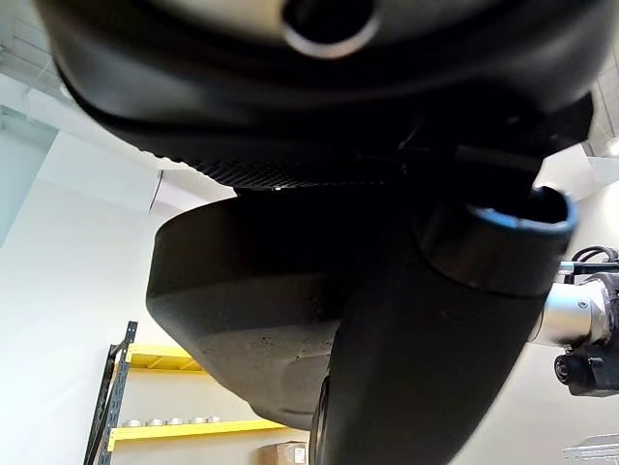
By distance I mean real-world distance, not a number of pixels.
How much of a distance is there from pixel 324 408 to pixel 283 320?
0.034 metres

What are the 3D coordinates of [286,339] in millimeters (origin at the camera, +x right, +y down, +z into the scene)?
(-12, 32, 97)

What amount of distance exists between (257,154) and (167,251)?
0.183 ft

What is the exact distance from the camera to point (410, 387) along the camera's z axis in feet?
0.235

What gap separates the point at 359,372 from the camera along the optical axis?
0.077 m

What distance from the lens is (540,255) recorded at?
0.055m

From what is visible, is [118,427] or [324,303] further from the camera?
[118,427]

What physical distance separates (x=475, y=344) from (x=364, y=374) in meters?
0.028

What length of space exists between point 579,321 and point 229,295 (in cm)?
35.5

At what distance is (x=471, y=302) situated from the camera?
0.209ft

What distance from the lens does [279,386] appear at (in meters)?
0.123

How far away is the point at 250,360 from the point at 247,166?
0.242ft

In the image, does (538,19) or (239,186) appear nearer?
(538,19)

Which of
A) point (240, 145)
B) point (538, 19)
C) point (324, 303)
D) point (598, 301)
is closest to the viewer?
point (538, 19)

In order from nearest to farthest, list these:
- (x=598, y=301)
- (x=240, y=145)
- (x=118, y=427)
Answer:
(x=240, y=145) → (x=598, y=301) → (x=118, y=427)

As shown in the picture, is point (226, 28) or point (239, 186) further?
point (239, 186)

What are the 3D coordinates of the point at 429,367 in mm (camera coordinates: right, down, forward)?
(25, 29, 69)

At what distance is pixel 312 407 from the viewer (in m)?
0.138

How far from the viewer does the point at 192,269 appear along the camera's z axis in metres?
0.092

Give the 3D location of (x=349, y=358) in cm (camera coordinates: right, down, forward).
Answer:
(0.7, 3.1, 8.0)

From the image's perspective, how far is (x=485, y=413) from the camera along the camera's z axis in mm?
79

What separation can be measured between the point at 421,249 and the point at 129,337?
152.9cm

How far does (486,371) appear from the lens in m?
0.070
